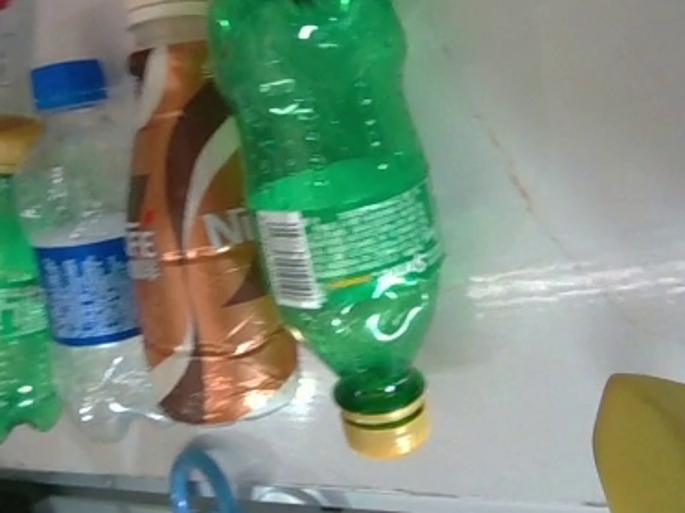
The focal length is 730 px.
Suppose a light puff of air blows the blue-capped bottle at 72,182 slightly toward the camera's right. Do the blue-capped bottle at 72,182 and the green bottle at 308,57 end up closer together or further apart?
Answer:
Closer together
With y measured upward from the image's bottom edge, is the y of the green bottle at 308,57 greater than the y of the blue-capped bottle at 72,182?
Answer:
Yes
Measuring each object's horizontal distance from the right edge of the image, which is closer, the blue-capped bottle at 72,182 or the green bottle at 308,57?
Answer:
The green bottle
Turn the image a quarter turn counterclockwise. Which of the green bottle at 308,57 or the blue-capped bottle at 72,182 would then be further left?
Answer:
The green bottle
